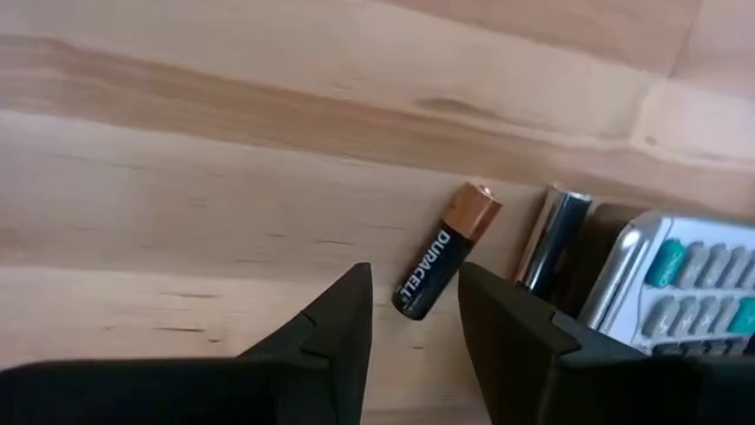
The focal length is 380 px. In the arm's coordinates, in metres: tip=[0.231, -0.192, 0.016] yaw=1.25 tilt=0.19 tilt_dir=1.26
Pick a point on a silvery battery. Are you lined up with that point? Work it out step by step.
Silvery battery: at (552, 236)
Spot straight below the gripper: (402, 240)
Gap right in the picture ≈ 0.051 m
Gap up in the picture ≈ 0.001 m
Picture right, in the arm's axes = (cos(yaw), sin(yaw)) = (cos(1.25), sin(1.25)) = (0.315, 0.949)
Picture up, in the arm's axes = (-sin(yaw), cos(yaw)) = (-0.949, 0.315)
Move = gap right × picture right + gap up × picture up = 0.051 × (0.315, 0.949) + 0.001 × (-0.949, 0.315) = (0.015, 0.049) m
Target = tip + move = (0.231, -0.192) + (0.015, 0.049) = (0.246, -0.143) m
Length of the move = √(0.015² + 0.049²) = 0.051 m
Lined up (within 0.02 m)? 0.051 ≥ 0.02, so no
